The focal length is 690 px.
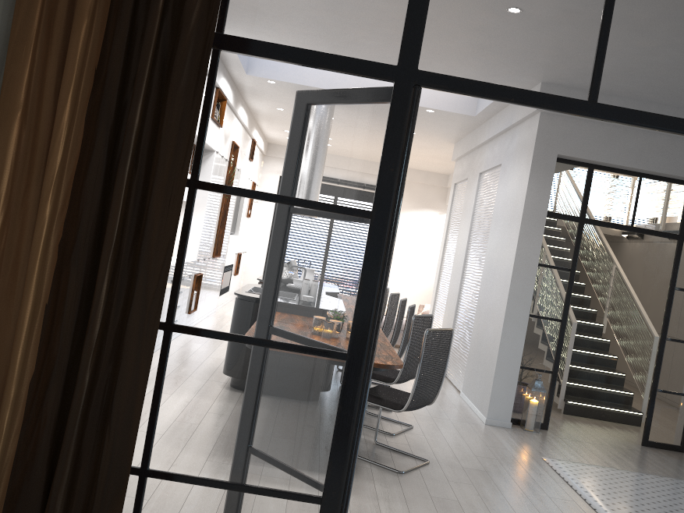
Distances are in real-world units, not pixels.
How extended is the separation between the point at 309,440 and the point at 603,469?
161 inches

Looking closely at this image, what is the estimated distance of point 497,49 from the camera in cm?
246

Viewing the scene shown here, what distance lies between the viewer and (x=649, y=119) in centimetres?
247

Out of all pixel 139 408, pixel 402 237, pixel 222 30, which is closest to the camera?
pixel 139 408

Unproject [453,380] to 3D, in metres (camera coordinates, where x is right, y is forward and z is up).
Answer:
(1.38, 8.54, -1.53)

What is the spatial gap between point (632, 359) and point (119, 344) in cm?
771

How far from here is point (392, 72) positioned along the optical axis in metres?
2.44

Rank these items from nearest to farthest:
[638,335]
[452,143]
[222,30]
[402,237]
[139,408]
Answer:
1. [139,408]
2. [222,30]
3. [638,335]
4. [452,143]
5. [402,237]

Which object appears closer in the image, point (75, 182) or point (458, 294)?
point (75, 182)

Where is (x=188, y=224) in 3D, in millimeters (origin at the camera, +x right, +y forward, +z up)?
(-541, 2440, 114)

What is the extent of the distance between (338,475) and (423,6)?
1.70m

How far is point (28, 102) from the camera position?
84.2 inches

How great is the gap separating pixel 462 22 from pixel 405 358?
3.65 m

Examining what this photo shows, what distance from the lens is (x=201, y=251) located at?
8.04 feet

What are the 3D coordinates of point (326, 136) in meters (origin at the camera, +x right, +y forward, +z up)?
(-0.06, 2.45, 0.43)

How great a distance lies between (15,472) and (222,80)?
1.44 metres

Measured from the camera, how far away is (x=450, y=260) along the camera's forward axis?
10110mm

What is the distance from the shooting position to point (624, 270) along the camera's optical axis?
1228 cm

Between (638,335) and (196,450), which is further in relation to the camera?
(638,335)

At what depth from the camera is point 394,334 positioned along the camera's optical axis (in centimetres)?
727

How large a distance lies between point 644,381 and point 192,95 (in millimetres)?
7463

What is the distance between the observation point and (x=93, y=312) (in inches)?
81.3

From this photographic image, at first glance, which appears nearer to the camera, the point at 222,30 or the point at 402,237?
the point at 222,30
